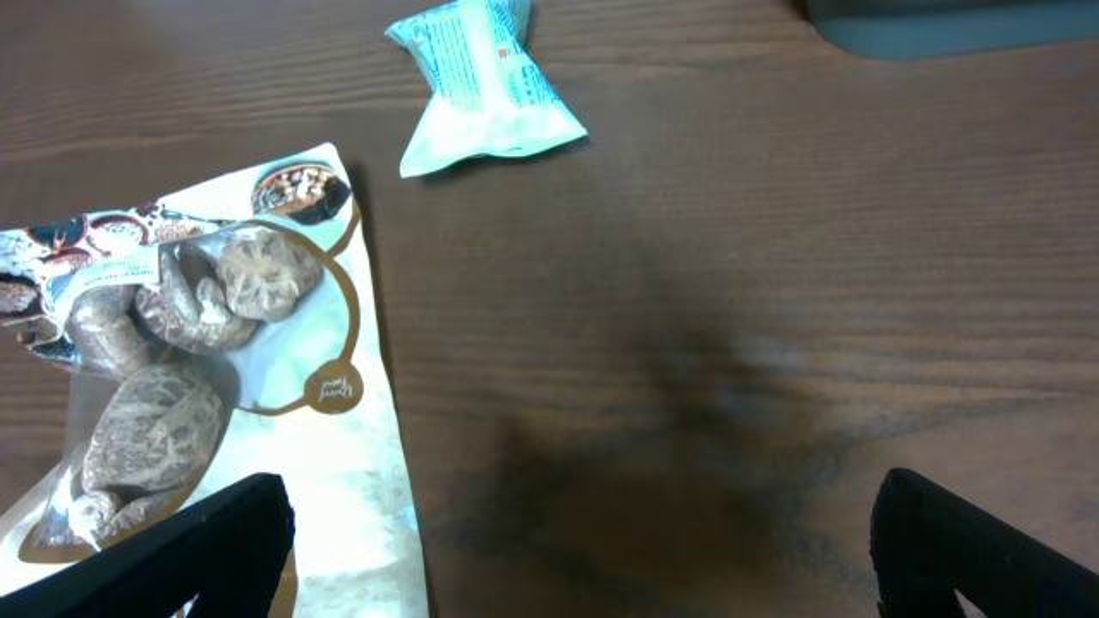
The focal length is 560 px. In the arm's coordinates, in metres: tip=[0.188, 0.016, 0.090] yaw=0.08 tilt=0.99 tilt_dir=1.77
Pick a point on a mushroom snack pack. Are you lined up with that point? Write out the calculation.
Mushroom snack pack: at (193, 297)
Spot straight below the gripper: (604, 566)
Error right in the picture ~ -0.159 m
Error up in the picture ~ 0.096 m
Picture right, in the arm's axes = (cos(yaw), sin(yaw)) = (cos(0.08), sin(0.08)) = (0.997, 0.080)
Picture up, in the arm's axes = (-sin(yaw), cos(yaw)) = (-0.080, 0.997)
Move = error right * picture right + error up * picture up = -0.159 * (0.997, 0.080) + 0.096 * (-0.080, 0.997) = (-0.166, 0.083) m
New position = tip + move = (0.188, 0.016) + (-0.166, 0.083) = (0.022, 0.099) m
Length of the move = sqrt((-0.166)**2 + 0.083**2) = 0.186 m
Lined up (within 0.02 m)? 0.186 >= 0.02, so no
